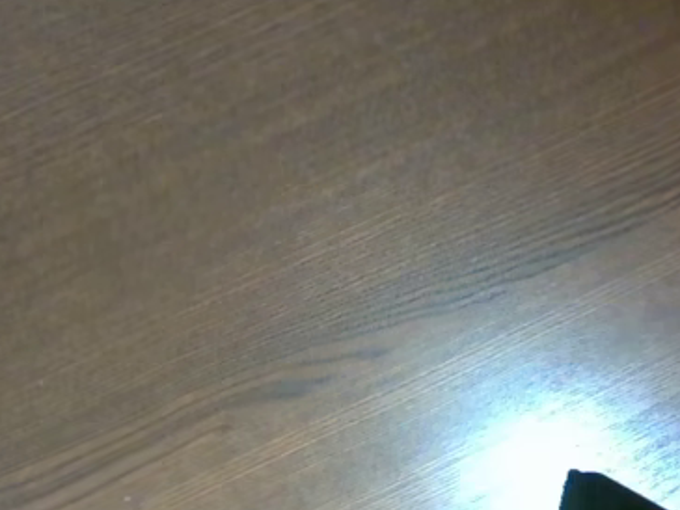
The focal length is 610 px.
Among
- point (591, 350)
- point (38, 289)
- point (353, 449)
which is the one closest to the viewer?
point (38, 289)

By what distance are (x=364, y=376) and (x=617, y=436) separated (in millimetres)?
156

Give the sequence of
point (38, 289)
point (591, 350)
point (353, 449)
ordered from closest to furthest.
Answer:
point (38, 289)
point (353, 449)
point (591, 350)

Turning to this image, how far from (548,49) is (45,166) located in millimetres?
286

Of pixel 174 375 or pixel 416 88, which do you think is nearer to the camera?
pixel 174 375

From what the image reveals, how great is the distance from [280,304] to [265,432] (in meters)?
0.072

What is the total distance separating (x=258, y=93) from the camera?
329mm

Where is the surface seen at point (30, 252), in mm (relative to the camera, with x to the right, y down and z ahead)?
(-165, -2, 307)

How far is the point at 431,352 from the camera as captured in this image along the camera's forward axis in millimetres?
346

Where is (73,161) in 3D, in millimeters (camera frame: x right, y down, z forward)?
(-142, -50, 311)

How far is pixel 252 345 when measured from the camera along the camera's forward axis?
328 millimetres

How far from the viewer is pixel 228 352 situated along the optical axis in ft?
1.069

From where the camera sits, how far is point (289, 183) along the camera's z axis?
0.332 m

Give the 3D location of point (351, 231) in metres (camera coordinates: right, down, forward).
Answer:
(0.005, -0.013, 0.338)

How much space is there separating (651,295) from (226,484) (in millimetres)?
268

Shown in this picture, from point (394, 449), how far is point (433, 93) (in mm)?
201

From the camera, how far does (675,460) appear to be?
374 mm

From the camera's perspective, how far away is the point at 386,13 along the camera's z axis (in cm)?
34.2

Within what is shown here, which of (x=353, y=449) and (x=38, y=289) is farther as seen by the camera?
(x=353, y=449)

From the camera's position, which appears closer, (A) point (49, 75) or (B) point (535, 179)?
(A) point (49, 75)

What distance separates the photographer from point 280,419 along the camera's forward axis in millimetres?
331

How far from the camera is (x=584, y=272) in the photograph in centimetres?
36.3

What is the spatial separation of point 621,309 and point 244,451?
231 mm
